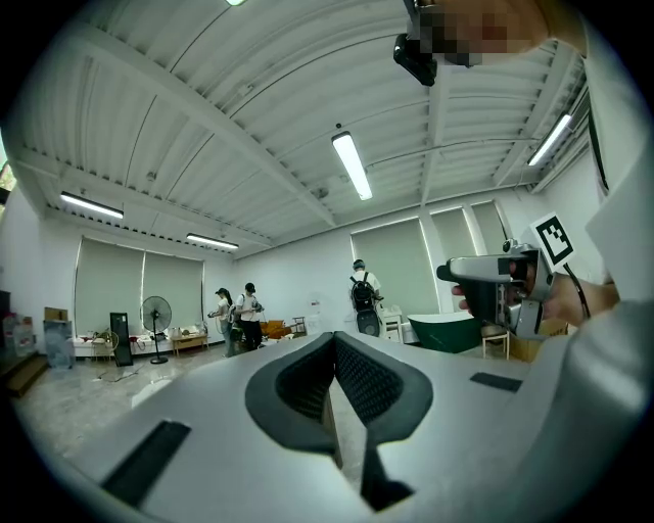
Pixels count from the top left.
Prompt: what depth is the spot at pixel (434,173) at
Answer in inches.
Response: 83.6

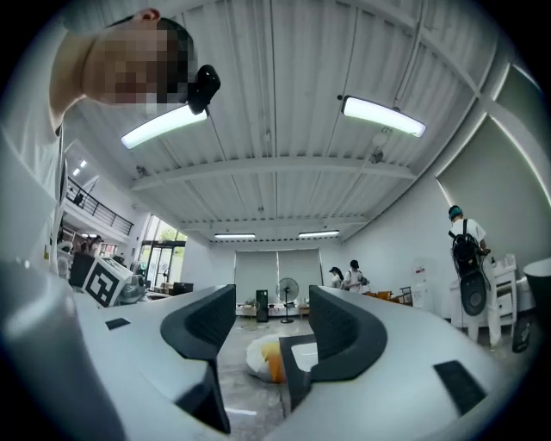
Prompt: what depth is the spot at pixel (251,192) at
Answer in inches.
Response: 98.3

